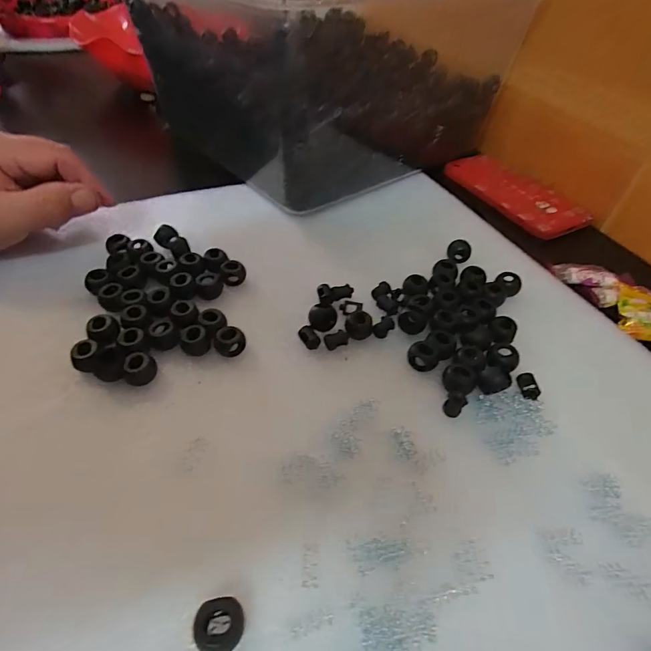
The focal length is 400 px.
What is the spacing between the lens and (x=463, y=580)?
16.1 centimetres

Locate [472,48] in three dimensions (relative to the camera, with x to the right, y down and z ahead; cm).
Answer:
(30.2, -57.0, 82.7)

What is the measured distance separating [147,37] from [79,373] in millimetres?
343

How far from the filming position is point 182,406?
21.2cm

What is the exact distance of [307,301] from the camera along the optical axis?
0.27 m

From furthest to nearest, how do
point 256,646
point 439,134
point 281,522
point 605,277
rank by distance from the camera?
point 439,134 → point 605,277 → point 281,522 → point 256,646

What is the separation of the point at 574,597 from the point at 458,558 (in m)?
0.05

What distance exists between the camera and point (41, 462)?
0.19 metres

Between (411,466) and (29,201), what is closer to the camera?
(411,466)

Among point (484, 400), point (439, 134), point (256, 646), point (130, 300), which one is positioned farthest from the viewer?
point (439, 134)

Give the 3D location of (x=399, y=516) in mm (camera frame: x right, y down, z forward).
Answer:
(32, 84, 177)

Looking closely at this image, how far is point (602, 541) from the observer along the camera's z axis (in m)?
0.17

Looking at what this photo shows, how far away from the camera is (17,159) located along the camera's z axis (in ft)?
0.81

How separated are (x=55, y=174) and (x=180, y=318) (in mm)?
128

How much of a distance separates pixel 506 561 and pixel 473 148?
15.69 inches

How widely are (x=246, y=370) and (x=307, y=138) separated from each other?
0.874 feet

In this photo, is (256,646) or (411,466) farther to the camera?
(411,466)

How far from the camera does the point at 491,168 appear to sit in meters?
0.42

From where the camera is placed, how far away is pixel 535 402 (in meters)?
0.22

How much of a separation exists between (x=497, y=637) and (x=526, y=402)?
11.2cm

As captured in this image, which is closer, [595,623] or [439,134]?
[595,623]

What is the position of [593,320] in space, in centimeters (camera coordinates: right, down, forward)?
(18.6, -0.3, 27.9)

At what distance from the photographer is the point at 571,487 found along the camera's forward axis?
191 mm
